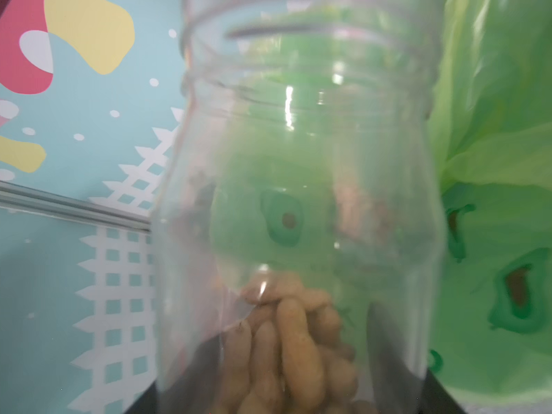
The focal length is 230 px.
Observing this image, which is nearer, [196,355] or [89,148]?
[196,355]

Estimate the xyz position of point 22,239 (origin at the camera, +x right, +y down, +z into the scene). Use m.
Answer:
(-0.484, 0.058, 0.480)

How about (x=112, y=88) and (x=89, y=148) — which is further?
(x=89, y=148)

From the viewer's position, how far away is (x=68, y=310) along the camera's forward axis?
47.6 cm

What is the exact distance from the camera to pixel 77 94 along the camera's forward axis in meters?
0.41

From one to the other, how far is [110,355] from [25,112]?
1.429ft

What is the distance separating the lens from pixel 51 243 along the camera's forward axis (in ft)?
1.68

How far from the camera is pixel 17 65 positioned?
35.8 cm

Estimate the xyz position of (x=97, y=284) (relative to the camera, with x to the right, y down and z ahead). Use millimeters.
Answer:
(-388, 158, 537)

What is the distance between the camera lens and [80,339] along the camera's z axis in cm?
46.7

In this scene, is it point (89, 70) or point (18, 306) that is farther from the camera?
point (18, 306)

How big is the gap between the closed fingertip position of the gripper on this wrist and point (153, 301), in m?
0.63

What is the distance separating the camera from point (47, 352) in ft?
1.40

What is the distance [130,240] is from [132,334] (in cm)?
22.6

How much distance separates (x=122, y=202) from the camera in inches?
24.22

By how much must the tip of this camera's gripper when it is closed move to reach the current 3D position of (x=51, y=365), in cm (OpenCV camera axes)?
(-37.9, 20.0, 32.4)

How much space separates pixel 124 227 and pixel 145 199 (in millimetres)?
94

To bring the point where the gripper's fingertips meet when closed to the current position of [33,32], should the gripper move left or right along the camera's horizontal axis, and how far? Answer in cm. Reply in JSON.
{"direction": "left", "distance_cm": 33.9}

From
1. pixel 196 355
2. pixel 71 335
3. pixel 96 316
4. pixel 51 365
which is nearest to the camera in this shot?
pixel 196 355

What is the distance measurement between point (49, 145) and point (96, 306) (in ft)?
1.02

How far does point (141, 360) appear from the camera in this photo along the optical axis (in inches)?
20.65

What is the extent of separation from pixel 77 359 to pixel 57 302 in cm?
10.6

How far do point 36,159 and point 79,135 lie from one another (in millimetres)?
92

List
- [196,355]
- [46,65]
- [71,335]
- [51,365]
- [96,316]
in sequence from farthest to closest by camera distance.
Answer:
1. [96,316]
2. [71,335]
3. [51,365]
4. [46,65]
5. [196,355]

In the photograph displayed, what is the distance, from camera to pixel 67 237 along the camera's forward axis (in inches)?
21.30

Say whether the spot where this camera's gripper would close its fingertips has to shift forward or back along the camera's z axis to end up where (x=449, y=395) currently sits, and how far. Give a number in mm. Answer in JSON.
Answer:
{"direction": "back", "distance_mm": 40}

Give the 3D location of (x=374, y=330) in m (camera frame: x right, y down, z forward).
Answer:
(0.037, 0.043, 0.085)
